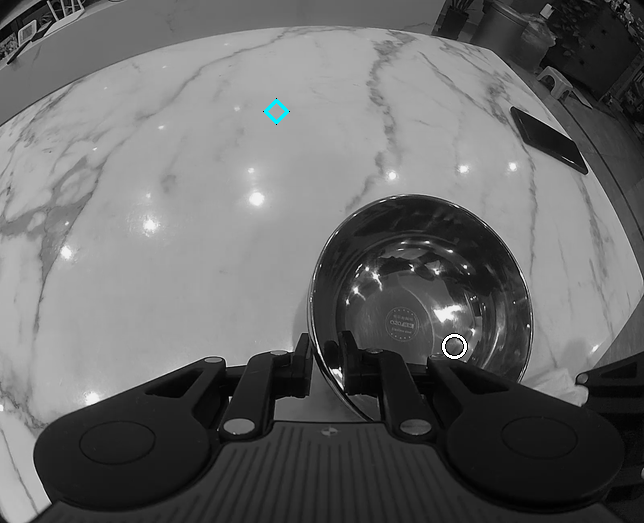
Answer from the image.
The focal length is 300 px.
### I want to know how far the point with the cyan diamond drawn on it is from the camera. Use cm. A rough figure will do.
27 cm

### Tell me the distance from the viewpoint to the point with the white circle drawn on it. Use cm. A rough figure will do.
17 cm

